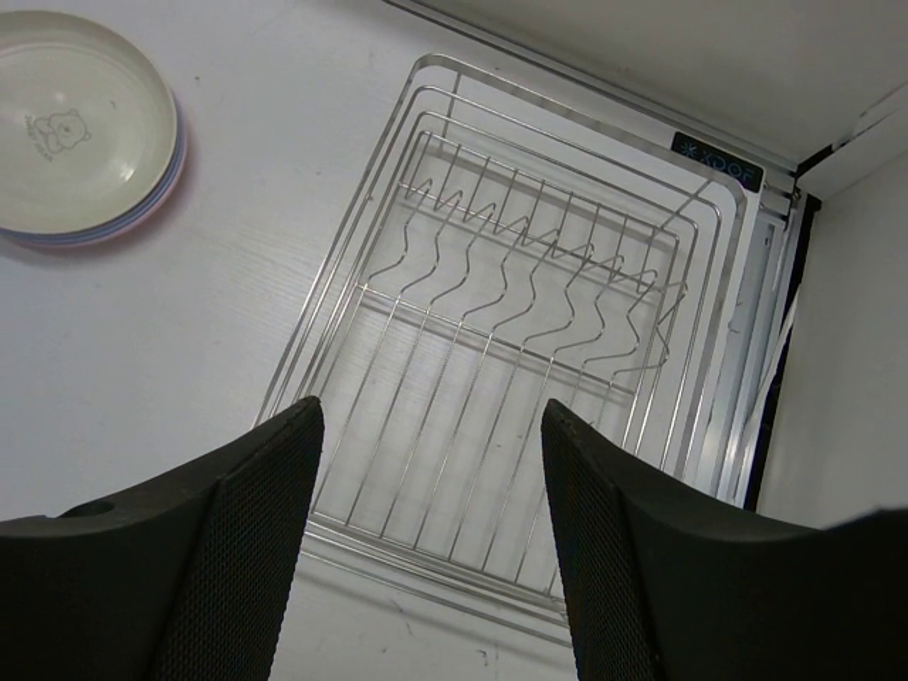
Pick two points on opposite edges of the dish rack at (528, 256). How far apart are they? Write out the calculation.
True span ≈ 50.3 cm
Edge pixels: (412, 590), (609, 125)
Apparent span = √((609 - 412)² + (590 - 125)²) = 505 px
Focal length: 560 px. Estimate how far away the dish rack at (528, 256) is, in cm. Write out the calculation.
Depth = focal length · true span / apparent span = 560 · 50.3 / 505 = 55.8 cm
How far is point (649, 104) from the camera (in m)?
0.611
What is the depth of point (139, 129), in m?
0.488
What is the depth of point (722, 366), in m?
0.573
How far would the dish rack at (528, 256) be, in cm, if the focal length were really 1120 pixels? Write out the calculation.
Depth = focal length · true span / apparent span = 1120 · 50.3 / 505 = 111.6 cm
